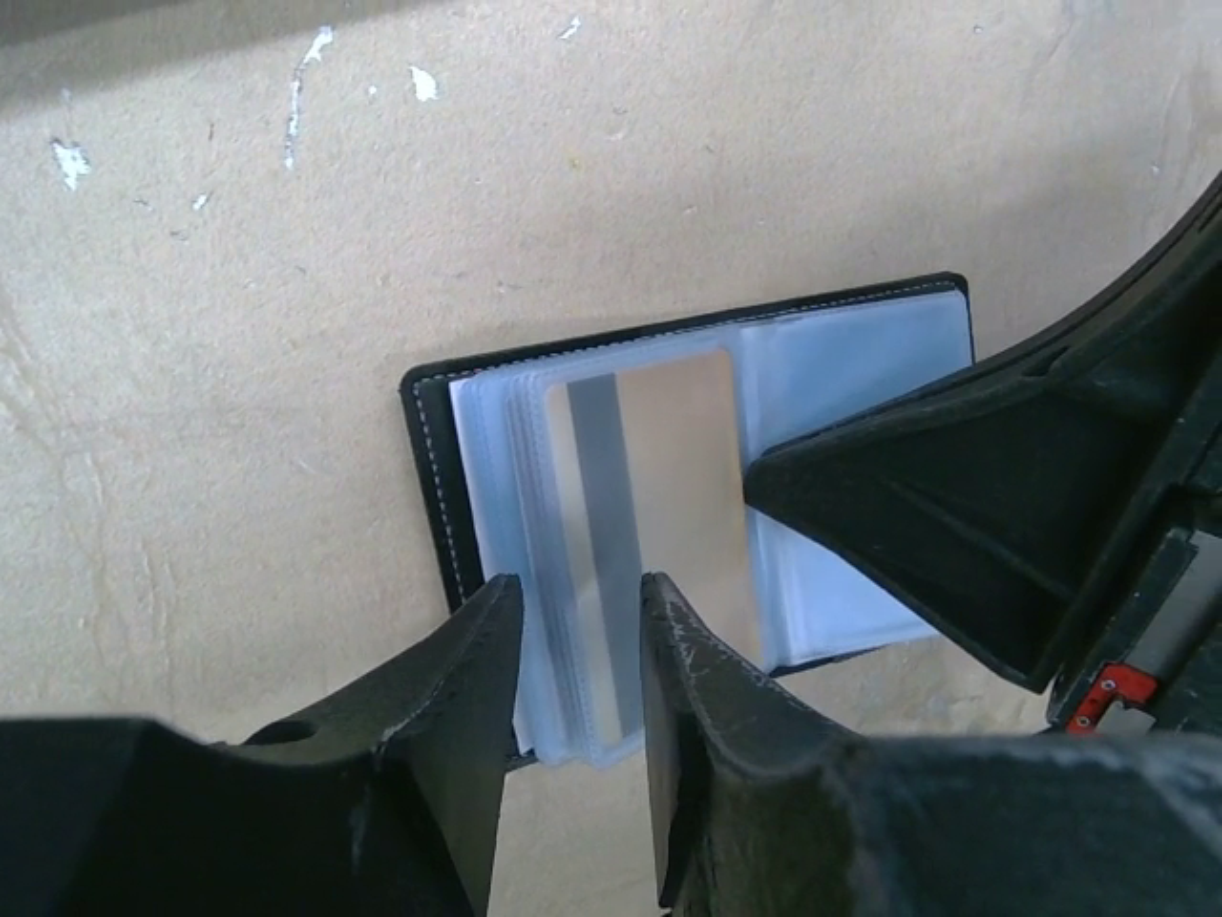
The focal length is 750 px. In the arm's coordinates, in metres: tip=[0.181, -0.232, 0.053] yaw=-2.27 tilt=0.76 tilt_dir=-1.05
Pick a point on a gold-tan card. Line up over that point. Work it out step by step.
Gold-tan card: at (659, 516)
Going straight down, the gripper lands at: (555, 565)
Error right in the image: about 0.028 m
Error up in the image: about 0.009 m
Image right, in the arm's axes = (cos(yaw), sin(yaw)) = (cos(-2.27), sin(-2.27)) = (-0.644, -0.765)
Image up, in the arm's axes = (-sin(yaw), cos(yaw)) = (0.765, -0.644)
Move = error right * image right + error up * image up = 0.028 * (-0.644, -0.765) + 0.009 * (0.765, -0.644) = (-0.011, -0.027) m
Target = tip + move = (0.181, -0.232) + (-0.011, -0.027) = (0.170, -0.259) m
Distance to move = sqrt((-0.011)^2 + (-0.027)^2) = 0.029 m
Lined up before moving (within 0.02 m)? 0.029 >= 0.02, so no
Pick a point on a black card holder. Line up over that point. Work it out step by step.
Black card holder: at (850, 373)
Going straight down, the gripper lands at: (555, 565)
Error right in the image: about 0.083 m
Error up in the image: about 0.043 m
Image right, in the arm's axes = (cos(yaw), sin(yaw)) = (cos(-2.27), sin(-2.27)) = (-0.644, -0.765)
Image up, in the arm's axes = (-sin(yaw), cos(yaw)) = (0.765, -0.644)
Move = error right * image right + error up * image up = 0.083 * (-0.644, -0.765) + 0.043 * (0.765, -0.644) = (-0.021, -0.091) m
Target = tip + move = (0.181, -0.232) + (-0.021, -0.091) = (0.160, -0.323) m
Distance to move = sqrt((-0.021)^2 + (-0.091)^2) = 0.093 m
Lined up before moving (within 0.02 m)? 0.093 >= 0.02, so no
